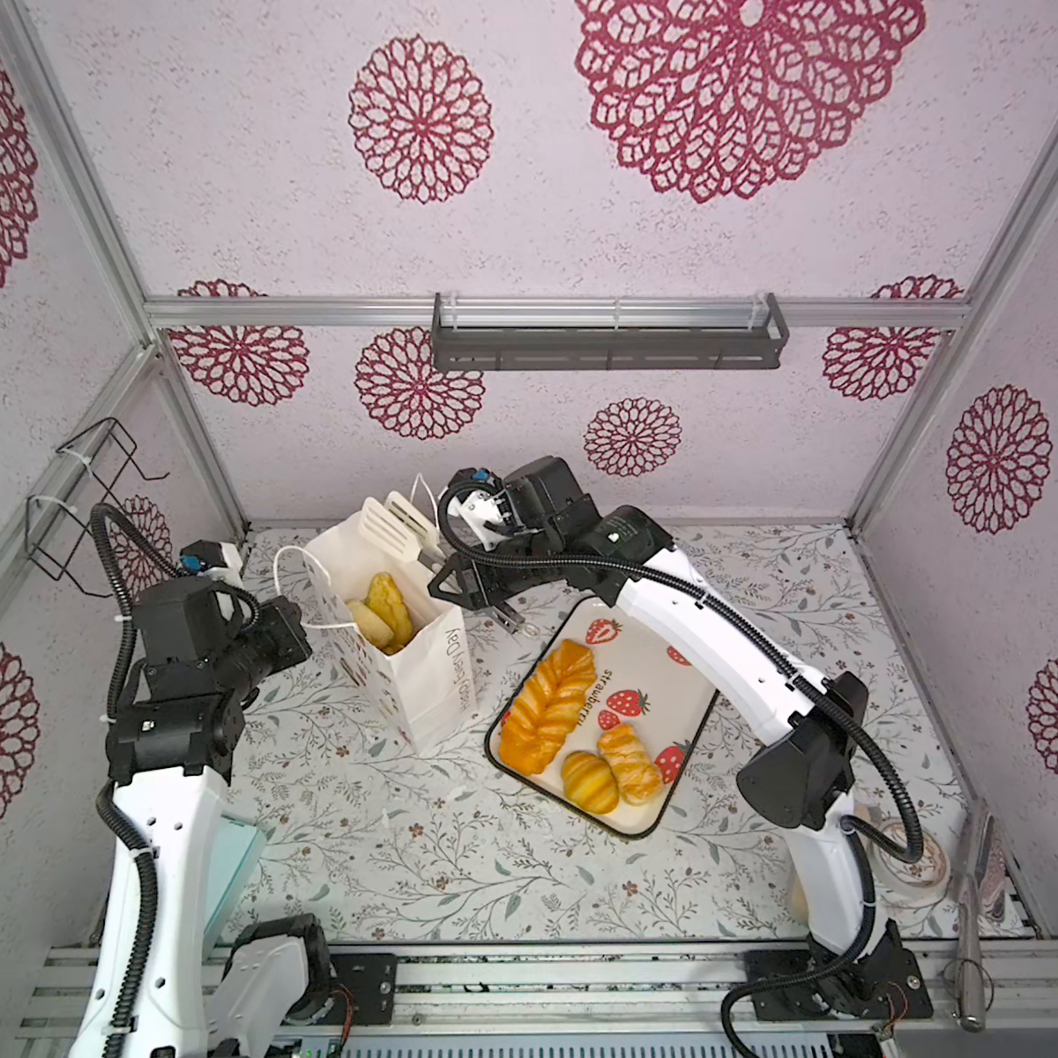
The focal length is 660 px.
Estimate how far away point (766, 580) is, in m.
1.158
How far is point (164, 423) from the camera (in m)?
1.050
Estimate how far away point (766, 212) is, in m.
0.860
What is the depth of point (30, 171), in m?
0.758
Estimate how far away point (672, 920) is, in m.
0.810
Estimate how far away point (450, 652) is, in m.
0.827
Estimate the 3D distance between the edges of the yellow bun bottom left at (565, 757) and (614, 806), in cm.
8.9
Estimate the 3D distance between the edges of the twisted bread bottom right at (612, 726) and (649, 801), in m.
0.112
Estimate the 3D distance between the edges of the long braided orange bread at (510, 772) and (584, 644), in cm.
22.8
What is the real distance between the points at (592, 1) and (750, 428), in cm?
64.1
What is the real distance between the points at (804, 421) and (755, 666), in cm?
74.6
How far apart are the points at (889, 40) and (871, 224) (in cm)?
20.1
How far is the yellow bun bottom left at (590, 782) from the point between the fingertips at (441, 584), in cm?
33.7
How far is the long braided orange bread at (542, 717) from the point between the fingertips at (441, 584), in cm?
29.1
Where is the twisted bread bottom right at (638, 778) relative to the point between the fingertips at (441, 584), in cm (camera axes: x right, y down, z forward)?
25.3, 26.0, 10.4
